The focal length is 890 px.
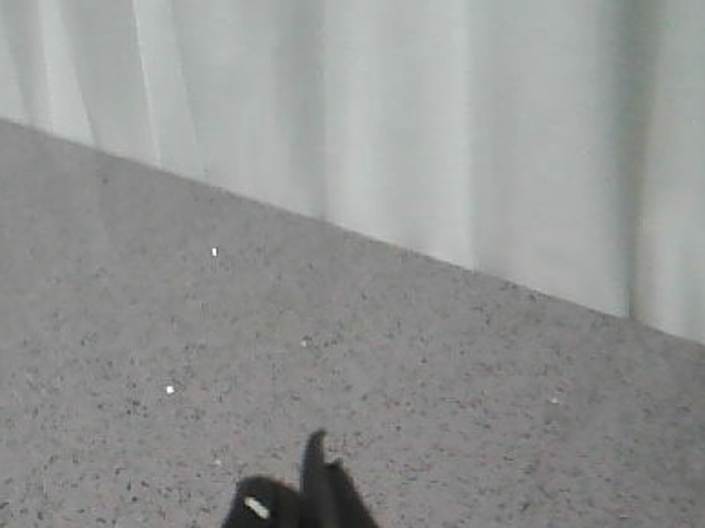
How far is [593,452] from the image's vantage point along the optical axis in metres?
0.517

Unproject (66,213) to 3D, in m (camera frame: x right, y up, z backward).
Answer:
(-0.245, 0.044, -0.752)

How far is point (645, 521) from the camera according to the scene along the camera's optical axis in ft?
1.559

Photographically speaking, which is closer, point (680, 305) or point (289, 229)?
point (680, 305)

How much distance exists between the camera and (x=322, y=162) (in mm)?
714

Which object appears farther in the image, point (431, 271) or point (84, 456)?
point (431, 271)

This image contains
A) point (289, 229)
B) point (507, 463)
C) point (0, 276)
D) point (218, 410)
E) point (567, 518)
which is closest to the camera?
point (567, 518)

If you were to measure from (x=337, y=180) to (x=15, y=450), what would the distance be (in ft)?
1.069

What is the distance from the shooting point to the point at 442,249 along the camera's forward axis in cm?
68.8

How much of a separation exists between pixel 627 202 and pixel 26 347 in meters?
0.410

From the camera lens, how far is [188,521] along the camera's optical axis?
470 mm

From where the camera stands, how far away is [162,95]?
766 millimetres

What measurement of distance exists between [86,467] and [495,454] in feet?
0.769

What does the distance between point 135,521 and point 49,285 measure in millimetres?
252

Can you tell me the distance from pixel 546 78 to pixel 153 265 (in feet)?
1.032

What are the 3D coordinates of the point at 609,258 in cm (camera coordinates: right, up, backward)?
(16.9, 0.3, -61.1)

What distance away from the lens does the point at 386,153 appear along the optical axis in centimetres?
67.7

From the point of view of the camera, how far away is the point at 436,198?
0.670 metres

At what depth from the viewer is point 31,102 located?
888 mm

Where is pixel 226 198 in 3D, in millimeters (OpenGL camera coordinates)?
(-109, 57, -770)

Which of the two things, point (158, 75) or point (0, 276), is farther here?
point (158, 75)

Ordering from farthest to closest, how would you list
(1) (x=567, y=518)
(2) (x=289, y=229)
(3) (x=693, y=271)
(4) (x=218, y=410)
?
(2) (x=289, y=229), (3) (x=693, y=271), (4) (x=218, y=410), (1) (x=567, y=518)

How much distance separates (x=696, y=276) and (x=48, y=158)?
0.576 meters
